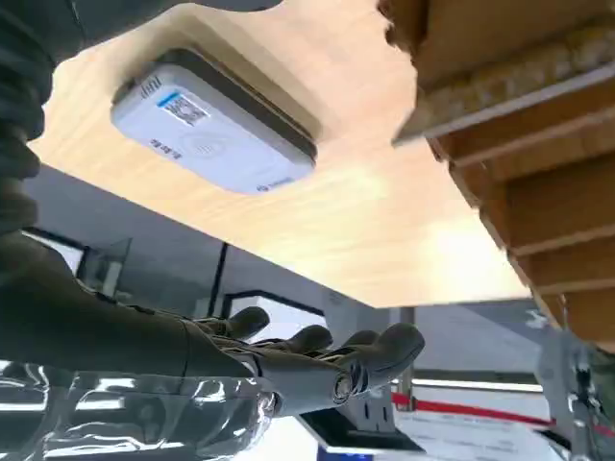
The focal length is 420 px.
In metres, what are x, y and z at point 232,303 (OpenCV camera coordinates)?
(-0.710, 0.697, 3.949)

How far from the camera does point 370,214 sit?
15.99 inches

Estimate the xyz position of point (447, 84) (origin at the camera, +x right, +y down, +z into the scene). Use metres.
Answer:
(0.044, -0.046, 0.130)

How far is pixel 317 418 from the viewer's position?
131.8 centimetres

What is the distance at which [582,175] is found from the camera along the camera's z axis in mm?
160

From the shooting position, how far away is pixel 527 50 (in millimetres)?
114

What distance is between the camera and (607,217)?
0.147 metres

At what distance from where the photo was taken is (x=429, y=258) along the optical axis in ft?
1.626

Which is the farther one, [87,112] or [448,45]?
[87,112]

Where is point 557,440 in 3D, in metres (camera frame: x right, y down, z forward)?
(1.827, 1.534, 2.936)

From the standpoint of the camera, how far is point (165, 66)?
0.228 metres

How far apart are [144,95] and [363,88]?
0.422ft

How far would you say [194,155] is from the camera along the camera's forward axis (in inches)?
11.54

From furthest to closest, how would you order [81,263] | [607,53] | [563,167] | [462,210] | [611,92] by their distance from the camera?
[81,263] > [462,210] > [563,167] > [611,92] > [607,53]

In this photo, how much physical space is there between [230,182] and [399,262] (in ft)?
0.905

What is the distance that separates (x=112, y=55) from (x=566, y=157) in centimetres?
25.0

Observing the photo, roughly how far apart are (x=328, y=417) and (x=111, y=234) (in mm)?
2232

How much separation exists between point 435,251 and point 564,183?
313 mm

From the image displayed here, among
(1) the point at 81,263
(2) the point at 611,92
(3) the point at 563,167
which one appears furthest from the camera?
(1) the point at 81,263

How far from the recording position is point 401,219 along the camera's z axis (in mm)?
410

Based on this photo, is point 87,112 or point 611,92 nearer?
point 611,92

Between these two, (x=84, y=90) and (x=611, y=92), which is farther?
(x=84, y=90)

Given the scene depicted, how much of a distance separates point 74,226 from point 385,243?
2962 millimetres
